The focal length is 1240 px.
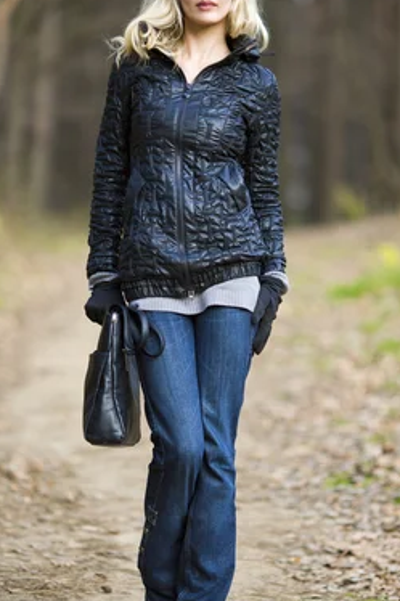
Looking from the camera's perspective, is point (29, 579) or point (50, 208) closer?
point (29, 579)

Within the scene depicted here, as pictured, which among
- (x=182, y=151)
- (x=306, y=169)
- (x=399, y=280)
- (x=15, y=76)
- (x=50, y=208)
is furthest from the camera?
(x=306, y=169)

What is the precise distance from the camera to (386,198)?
90.3 feet

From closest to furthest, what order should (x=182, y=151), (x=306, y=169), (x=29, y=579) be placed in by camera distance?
(x=182, y=151) < (x=29, y=579) < (x=306, y=169)

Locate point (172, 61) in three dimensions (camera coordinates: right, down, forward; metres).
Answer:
(-0.10, -0.90, 4.63)

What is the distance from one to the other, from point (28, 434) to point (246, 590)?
3394 mm

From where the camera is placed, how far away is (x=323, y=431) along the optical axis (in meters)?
9.06

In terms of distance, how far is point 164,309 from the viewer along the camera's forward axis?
4538 millimetres

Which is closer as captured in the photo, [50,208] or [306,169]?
[50,208]

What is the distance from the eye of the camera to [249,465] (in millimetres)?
8356

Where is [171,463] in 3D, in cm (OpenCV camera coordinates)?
(-11, 60, 455)

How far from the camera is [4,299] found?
14.2 metres

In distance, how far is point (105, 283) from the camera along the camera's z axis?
15.3ft

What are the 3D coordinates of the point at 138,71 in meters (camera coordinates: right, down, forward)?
(-0.23, -0.86, 4.61)

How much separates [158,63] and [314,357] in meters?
7.24

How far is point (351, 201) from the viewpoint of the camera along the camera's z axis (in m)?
26.0

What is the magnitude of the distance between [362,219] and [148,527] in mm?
20247

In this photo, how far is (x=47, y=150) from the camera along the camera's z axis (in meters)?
35.5

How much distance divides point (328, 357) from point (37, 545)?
5473 mm

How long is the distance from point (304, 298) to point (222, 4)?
1059 centimetres

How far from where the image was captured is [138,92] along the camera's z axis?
4589 millimetres

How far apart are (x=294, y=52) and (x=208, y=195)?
1579 inches

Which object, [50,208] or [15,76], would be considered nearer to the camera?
[15,76]
